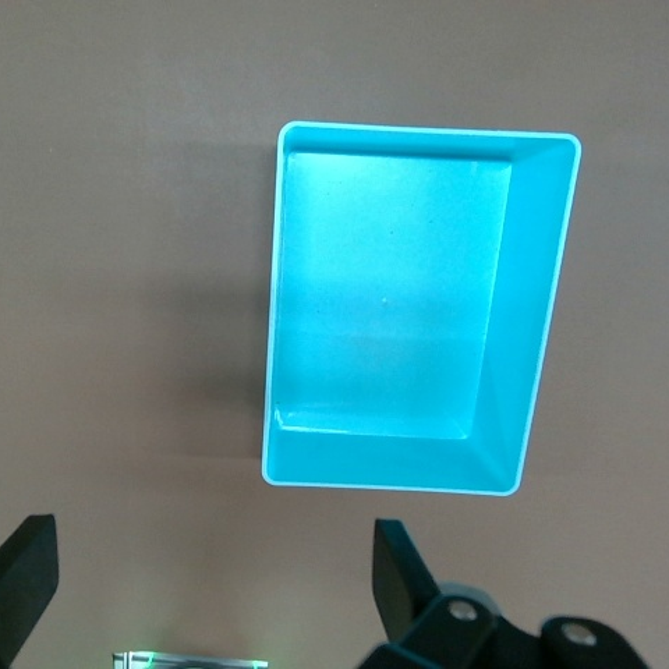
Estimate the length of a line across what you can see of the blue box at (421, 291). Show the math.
Real size: about 31.9 cm
Edge pixels: (412, 489), (429, 130)
Apparent size = sqrt((429 - 412)^2 + (489 - 130)^2) = 359 px
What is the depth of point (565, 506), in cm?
61.4
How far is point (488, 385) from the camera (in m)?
0.558
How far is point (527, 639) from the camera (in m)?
0.104
